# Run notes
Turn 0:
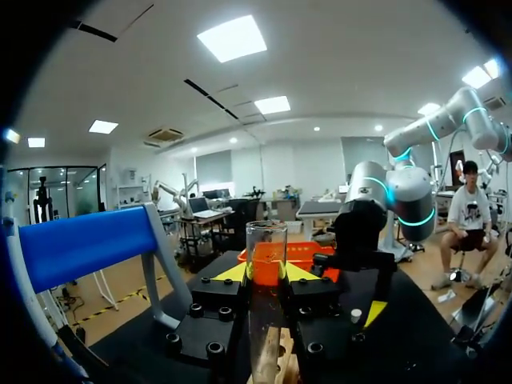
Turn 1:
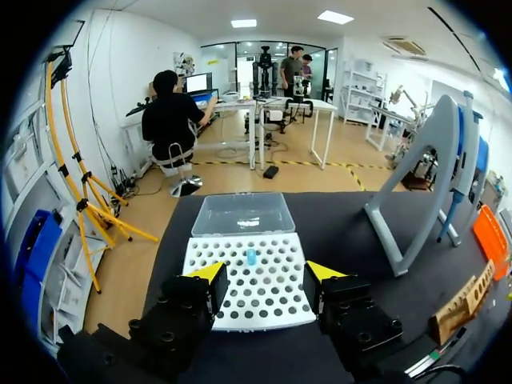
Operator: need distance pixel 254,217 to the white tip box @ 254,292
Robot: About 0.15 metres.
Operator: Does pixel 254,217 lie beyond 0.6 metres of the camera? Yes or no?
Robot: No.
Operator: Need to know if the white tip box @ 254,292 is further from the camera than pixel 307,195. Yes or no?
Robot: No.
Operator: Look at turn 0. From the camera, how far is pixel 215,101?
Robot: About 2.49 metres.
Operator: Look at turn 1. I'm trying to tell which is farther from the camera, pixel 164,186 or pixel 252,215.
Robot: Pixel 164,186.
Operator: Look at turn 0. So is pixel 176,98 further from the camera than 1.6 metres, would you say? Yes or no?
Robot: Yes.
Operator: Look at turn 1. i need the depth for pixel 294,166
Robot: About 1.93 metres.
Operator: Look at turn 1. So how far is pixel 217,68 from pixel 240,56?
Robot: About 0.81 metres.
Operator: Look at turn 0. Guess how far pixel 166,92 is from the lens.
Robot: About 1.86 metres.
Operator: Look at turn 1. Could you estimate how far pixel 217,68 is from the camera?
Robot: About 3.99 metres.
